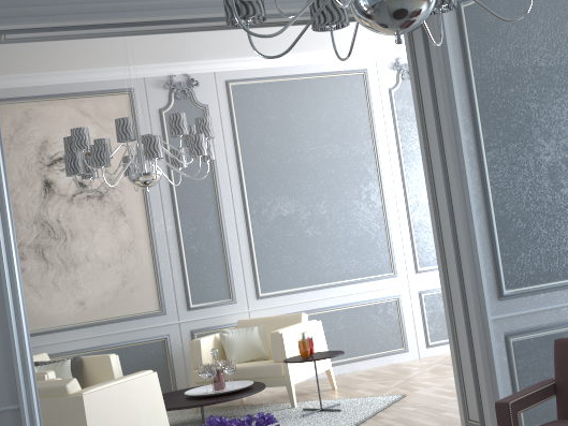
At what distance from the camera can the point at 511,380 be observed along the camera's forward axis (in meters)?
4.46

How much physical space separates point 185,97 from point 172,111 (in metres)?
0.16

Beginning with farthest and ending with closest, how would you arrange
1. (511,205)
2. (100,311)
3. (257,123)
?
(257,123) > (100,311) > (511,205)

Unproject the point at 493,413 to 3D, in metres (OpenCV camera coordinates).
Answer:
(0.98, 0.94, 4.43)

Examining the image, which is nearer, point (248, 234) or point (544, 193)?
point (544, 193)

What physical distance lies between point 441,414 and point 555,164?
1843 mm

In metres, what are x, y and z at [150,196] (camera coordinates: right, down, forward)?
(-1.07, -0.13, 7.69)

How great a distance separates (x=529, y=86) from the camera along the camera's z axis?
4.62 m

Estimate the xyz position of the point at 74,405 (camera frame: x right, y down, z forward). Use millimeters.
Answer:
(-1065, 979, 4855)

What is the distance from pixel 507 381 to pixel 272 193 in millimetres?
3855

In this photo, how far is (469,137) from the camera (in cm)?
449

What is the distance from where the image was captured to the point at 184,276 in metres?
7.71

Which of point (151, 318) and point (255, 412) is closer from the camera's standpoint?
point (255, 412)

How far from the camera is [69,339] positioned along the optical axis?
292 inches

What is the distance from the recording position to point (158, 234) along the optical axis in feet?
25.2

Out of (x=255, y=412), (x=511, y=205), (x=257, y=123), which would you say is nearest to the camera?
(x=511, y=205)

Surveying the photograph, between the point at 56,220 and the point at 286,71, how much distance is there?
2294 millimetres

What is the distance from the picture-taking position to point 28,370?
382 cm

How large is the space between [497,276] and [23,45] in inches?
147

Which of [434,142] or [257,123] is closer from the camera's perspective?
[434,142]

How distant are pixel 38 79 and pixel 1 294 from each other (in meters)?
4.00

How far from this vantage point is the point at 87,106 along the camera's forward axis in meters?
7.59

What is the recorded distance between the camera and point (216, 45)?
24.1 ft
